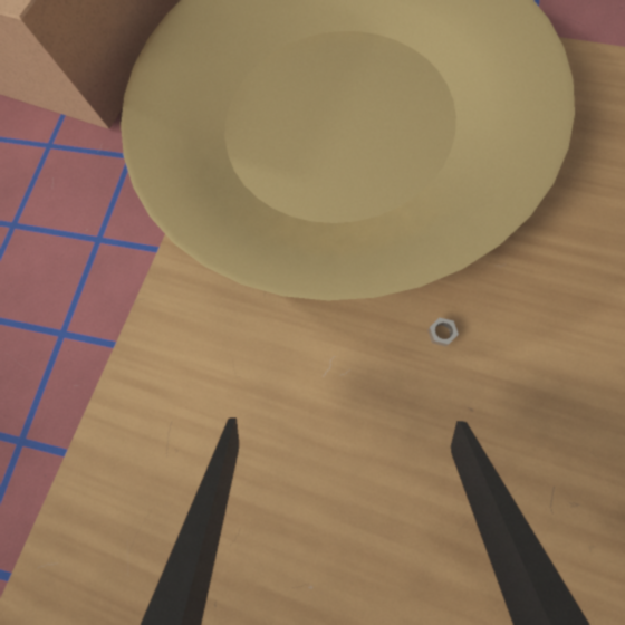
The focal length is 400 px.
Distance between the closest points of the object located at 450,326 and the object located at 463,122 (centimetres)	2 centimetres
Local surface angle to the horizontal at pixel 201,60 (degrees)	28°
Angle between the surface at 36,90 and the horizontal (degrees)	90°
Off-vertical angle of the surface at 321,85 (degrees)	90°
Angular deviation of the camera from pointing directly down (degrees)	17°
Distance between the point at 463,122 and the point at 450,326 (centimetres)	10 centimetres
